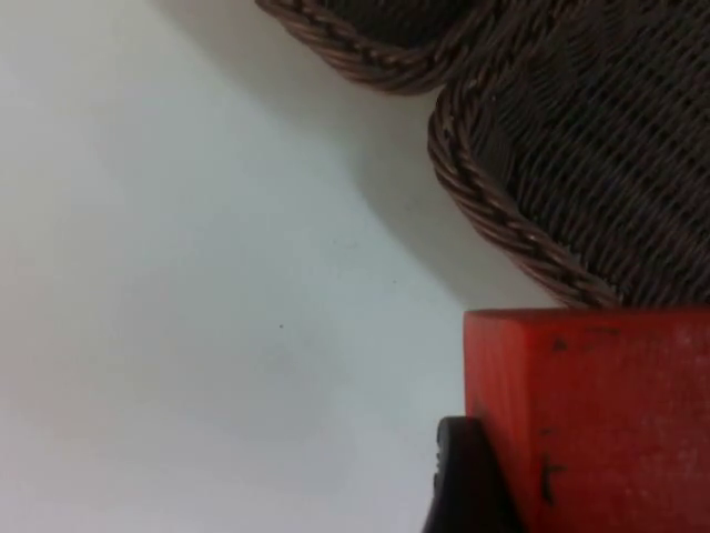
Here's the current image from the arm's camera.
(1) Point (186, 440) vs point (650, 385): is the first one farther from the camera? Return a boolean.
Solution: True
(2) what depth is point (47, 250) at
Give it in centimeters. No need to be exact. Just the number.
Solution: 31
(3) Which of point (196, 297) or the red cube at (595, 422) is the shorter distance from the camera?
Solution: red cube at (595, 422)
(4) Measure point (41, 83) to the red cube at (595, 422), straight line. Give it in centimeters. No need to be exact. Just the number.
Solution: 32
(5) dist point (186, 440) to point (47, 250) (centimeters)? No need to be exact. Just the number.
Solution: 11
